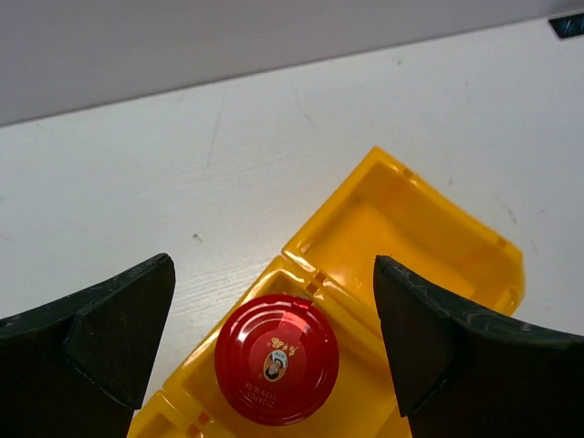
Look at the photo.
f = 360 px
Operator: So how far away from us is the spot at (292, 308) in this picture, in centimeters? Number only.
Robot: 19.2
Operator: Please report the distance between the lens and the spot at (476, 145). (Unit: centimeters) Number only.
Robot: 38.5
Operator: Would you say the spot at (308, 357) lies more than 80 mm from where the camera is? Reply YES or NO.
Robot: YES.
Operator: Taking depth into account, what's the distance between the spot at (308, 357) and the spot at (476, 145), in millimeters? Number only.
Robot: 318
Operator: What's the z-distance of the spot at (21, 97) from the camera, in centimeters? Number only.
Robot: 34.7
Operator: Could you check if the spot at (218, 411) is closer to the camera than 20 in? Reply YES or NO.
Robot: YES.
